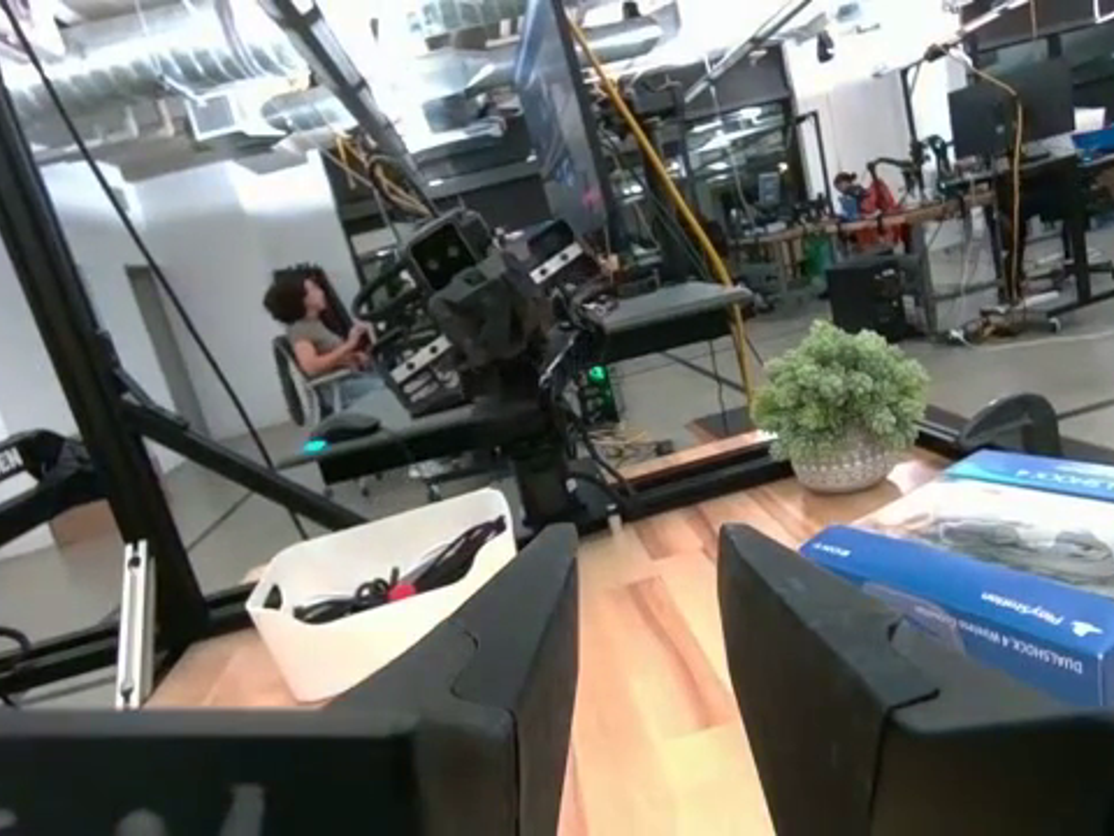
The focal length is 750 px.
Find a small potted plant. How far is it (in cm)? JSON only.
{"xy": [841, 398], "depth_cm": 61.2}
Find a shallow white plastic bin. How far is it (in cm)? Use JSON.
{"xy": [330, 653], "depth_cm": 51.8}
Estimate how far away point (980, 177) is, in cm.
431.1
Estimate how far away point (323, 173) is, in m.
4.990
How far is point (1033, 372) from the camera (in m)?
3.688
